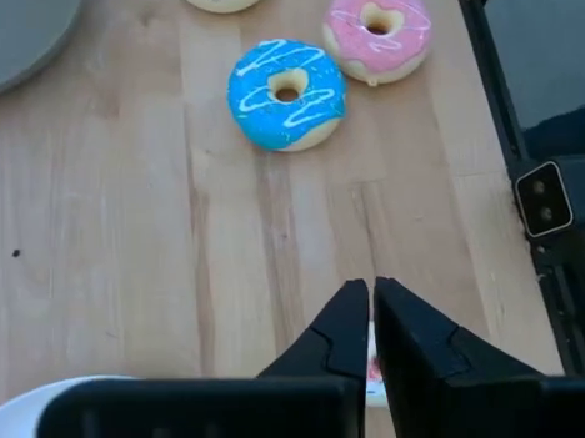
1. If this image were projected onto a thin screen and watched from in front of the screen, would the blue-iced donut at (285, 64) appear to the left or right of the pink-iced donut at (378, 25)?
left
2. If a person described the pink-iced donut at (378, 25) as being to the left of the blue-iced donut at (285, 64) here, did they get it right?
no
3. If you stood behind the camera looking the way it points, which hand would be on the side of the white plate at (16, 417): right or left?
left
